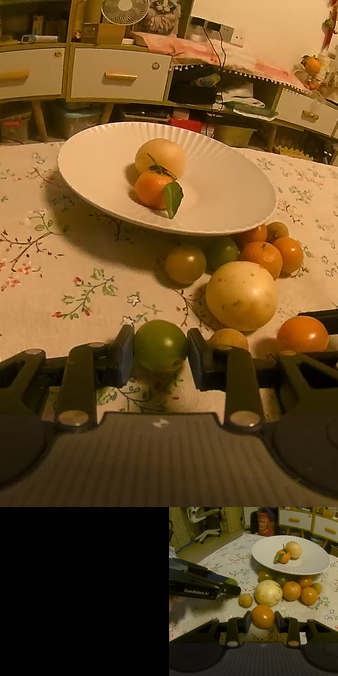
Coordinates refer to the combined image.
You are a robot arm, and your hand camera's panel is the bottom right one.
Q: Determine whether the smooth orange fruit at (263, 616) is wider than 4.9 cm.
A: no
